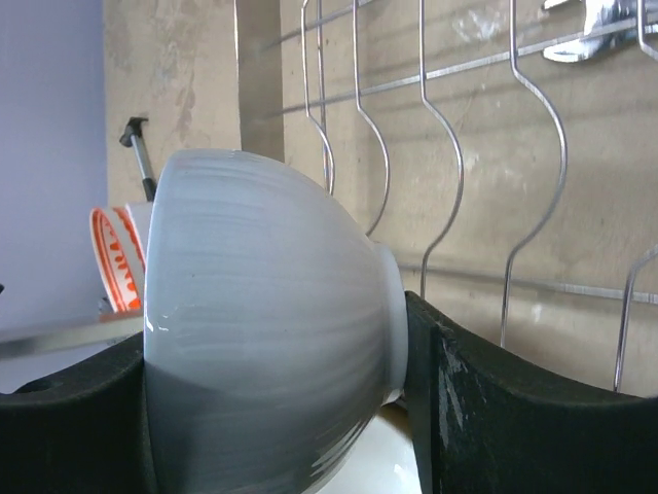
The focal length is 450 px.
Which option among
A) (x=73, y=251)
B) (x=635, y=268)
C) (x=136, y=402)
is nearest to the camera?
(x=136, y=402)

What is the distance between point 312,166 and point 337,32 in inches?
3.46

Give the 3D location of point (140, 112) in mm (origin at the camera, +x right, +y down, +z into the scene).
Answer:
(-239, -170, 554)

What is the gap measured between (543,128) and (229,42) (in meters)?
0.285

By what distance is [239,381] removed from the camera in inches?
3.54

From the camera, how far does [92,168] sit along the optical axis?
0.702m

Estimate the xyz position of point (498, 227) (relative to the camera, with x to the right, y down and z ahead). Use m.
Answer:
(0.082, -0.009, 0.221)

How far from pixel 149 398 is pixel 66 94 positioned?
72.8cm

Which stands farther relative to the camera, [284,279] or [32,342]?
[32,342]

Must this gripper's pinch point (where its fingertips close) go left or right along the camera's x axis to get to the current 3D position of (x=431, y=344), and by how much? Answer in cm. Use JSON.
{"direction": "right", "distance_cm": 3.3}

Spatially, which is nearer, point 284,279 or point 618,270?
point 284,279

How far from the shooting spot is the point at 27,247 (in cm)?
66.6

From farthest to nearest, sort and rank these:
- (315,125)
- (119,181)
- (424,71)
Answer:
(119,181) → (315,125) → (424,71)

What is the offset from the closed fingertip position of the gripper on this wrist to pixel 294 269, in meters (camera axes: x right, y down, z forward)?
(0.001, -0.013, -0.048)

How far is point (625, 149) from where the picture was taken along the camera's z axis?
0.180m

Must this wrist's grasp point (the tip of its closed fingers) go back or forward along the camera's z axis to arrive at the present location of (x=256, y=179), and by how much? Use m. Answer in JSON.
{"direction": "back", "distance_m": 0.035}

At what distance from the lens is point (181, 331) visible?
89 mm

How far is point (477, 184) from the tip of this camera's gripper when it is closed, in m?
0.124

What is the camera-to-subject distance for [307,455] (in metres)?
0.101

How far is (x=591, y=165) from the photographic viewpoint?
18.9 centimetres

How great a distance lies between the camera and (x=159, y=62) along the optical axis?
0.496 metres

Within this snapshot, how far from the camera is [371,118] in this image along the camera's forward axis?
274mm

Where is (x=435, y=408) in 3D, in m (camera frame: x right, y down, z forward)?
(0.024, 0.037, 0.103)

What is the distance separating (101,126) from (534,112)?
0.687 metres

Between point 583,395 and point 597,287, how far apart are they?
14.5 cm

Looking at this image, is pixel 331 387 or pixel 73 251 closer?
pixel 331 387
